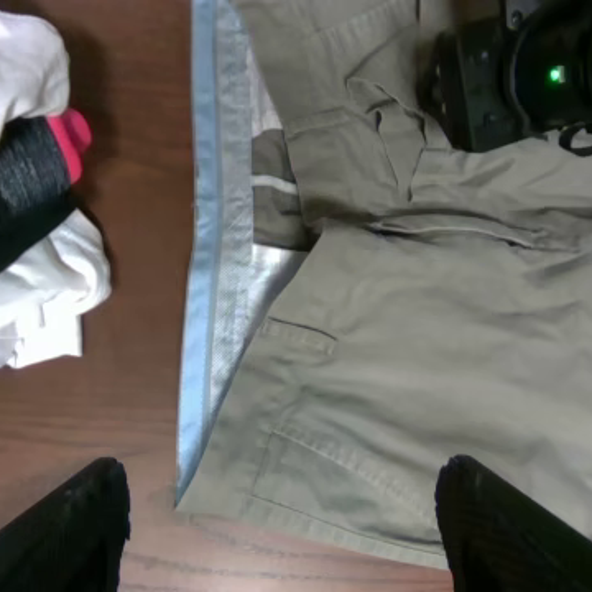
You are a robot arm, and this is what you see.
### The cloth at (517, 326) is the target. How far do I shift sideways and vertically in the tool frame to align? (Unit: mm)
167mm to the right; 117mm down

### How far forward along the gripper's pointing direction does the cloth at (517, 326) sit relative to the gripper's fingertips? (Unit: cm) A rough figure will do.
Around 27cm

